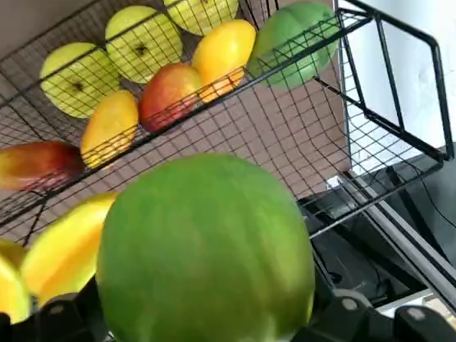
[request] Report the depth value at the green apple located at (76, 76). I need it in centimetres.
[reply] 45
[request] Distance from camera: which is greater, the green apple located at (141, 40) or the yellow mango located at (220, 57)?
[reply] green apple
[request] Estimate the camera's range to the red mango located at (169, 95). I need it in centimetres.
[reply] 36
